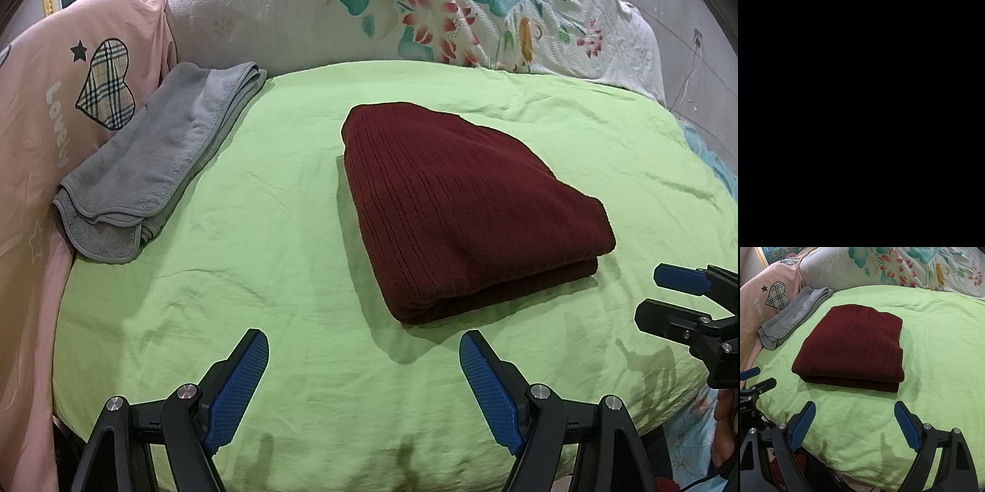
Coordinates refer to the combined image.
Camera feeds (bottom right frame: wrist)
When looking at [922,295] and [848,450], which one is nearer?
[848,450]

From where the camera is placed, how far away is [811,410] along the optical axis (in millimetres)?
101

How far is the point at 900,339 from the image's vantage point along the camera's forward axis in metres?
0.283

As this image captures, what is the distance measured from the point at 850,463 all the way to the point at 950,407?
7.39 inches

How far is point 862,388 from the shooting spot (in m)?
0.216

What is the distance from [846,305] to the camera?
32.5 centimetres

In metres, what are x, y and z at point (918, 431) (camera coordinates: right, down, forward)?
(0.043, 0.046, 0.070)

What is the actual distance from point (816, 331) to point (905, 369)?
8.56 inches

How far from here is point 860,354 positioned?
193 millimetres

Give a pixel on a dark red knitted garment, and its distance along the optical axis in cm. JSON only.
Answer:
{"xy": [856, 349], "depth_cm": 19.8}

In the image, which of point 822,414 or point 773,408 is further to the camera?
point 773,408

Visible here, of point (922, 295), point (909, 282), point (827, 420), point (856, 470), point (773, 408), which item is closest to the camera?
point (856, 470)

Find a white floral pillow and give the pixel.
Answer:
[893, 268]

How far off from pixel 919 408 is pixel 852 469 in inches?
5.97

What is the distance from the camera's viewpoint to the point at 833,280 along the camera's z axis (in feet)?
1.763

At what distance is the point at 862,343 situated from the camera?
0.202m

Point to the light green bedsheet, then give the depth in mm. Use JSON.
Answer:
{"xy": [950, 352], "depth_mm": 208}

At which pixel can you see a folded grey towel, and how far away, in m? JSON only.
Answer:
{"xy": [795, 318], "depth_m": 0.476}

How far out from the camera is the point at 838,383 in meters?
0.224

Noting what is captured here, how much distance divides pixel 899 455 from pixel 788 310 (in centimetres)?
84.4

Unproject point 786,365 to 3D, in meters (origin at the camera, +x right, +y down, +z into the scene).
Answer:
(-0.249, -0.017, 0.325)
